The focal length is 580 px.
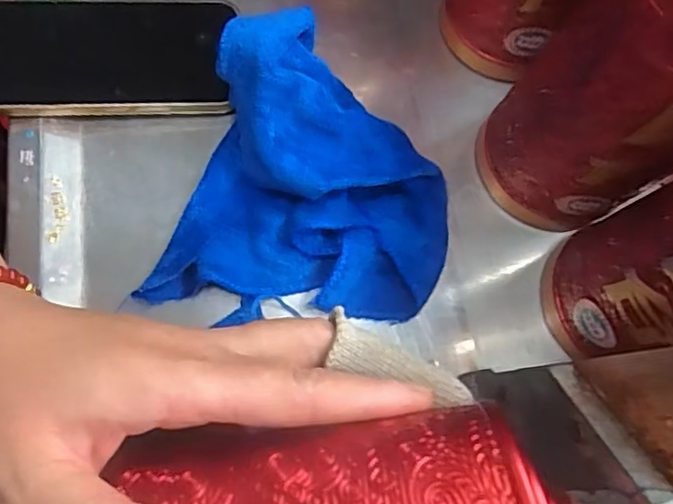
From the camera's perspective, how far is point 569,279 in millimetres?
306

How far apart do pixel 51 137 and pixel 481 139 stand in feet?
0.83

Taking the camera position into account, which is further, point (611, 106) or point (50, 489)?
point (611, 106)

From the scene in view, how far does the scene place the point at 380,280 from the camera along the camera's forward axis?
316 millimetres

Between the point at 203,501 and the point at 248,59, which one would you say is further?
the point at 248,59

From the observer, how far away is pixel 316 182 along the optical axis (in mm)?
289

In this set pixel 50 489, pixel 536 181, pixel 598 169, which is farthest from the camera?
pixel 536 181

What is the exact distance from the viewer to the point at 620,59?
0.730ft

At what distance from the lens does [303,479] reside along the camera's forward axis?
0.17m

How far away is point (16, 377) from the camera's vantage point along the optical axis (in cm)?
16.1

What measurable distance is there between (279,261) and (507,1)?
18.6 cm

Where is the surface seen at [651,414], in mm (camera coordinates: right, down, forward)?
(93, 48, 186)

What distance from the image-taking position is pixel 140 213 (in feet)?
1.03

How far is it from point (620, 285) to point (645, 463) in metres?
0.09

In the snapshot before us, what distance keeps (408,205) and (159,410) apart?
191mm

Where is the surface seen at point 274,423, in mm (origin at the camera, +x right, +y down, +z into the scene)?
(-20, 52, 181)

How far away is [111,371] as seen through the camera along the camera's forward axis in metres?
0.16

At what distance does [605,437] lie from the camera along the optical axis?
0.20 meters

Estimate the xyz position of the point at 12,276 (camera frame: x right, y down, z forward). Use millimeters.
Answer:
(-120, 9, 206)

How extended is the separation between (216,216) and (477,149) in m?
0.16

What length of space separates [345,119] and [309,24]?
0.186 feet

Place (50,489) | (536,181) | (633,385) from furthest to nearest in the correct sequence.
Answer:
(536,181)
(633,385)
(50,489)
